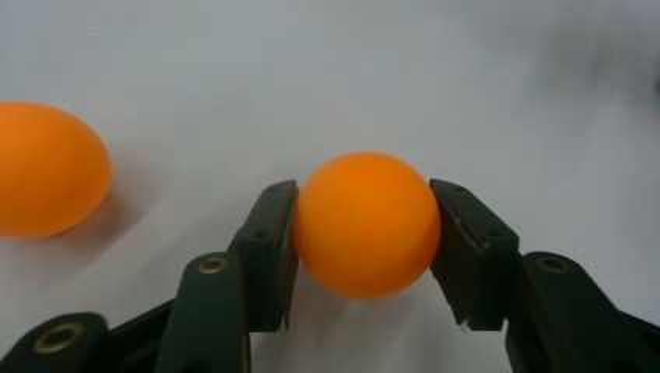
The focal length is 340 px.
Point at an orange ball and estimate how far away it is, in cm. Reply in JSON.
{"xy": [368, 213], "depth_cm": 7.5}
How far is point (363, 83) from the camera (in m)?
0.180
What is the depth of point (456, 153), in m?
0.166
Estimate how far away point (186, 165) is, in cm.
13.5
